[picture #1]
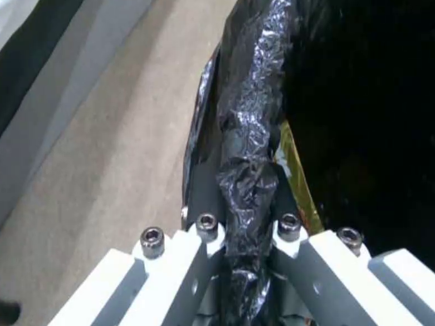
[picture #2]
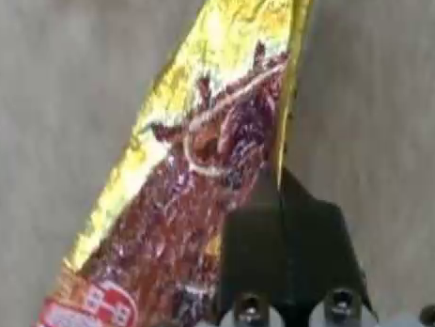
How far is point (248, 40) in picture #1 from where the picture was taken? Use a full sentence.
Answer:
The estimated depth of point (248, 40) in picture #1 from the camera is 12.2 cm.
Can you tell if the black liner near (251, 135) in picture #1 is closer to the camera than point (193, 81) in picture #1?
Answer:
Yes.
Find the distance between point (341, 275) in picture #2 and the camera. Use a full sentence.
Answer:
The depth of point (341, 275) in picture #2 is 9.8 cm.
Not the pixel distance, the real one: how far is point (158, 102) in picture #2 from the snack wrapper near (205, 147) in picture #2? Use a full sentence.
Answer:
The actual distance between point (158, 102) in picture #2 and the snack wrapper near (205, 147) in picture #2 is close to 2.4 cm.
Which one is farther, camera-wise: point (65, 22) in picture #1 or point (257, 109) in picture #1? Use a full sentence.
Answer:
Of point (65, 22) in picture #1 and point (257, 109) in picture #1, the camera is farther from point (65, 22) in picture #1.
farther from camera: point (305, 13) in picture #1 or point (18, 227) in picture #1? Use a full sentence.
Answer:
Of the pair point (305, 13) in picture #1 and point (18, 227) in picture #1, the one farther out is point (18, 227) in picture #1.
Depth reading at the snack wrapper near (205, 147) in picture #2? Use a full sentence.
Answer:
The camera's distance to the snack wrapper near (205, 147) in picture #2 comes out to 14.8 cm.
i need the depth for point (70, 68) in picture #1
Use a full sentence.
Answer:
The picture puts point (70, 68) in picture #1 at a depth of 55.3 cm.
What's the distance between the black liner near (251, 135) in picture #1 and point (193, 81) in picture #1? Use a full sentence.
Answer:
The distance separating the black liner near (251, 135) in picture #1 and point (193, 81) in picture #1 is roughly 54.3 cm.
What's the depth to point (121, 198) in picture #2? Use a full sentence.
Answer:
The depth of point (121, 198) in picture #2 is 15.5 cm.
